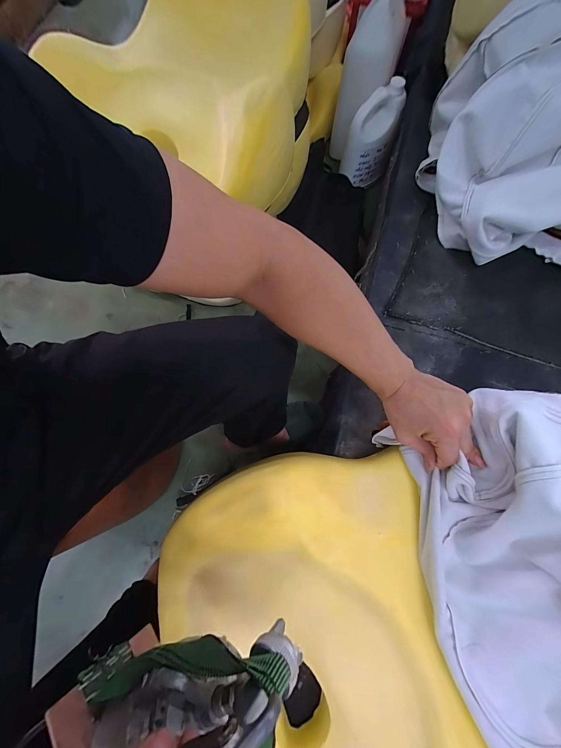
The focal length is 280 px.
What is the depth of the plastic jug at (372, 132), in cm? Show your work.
Edge pixels: (393, 76), (358, 188)
Actual size: about 37.3 cm
Size in pixels = sqrt((393 - 358)^2 + (188 - 76)^2) = 117 px
Distance from the camera = focal length * actual size / size in pixels = 280 * 37.3 / 117 = 89.3 cm
